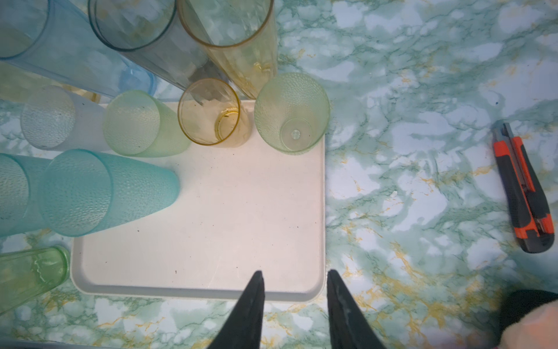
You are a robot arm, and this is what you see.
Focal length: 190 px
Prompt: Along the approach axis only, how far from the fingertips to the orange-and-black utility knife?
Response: Projected onto the approach axis, the distance from the fingertips to the orange-and-black utility knife comes to 13.5 centimeters.

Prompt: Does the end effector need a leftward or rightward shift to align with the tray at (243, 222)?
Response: Horizontally, the tray is offset from the gripper to the left.

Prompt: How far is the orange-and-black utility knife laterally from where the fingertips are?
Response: To be in line with the orange-and-black utility knife, the fingertips should slide 30.5 centimeters right.

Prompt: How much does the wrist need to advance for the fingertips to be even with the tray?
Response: The approach-axis offset between the TCP and the tray is 16.5 centimeters.

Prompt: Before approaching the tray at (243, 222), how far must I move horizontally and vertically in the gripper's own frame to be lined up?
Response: To line the gripper up with the tray at (243, 222) in its own frame, it should move 7.4 centimeters left and 10.9 centimeters down.

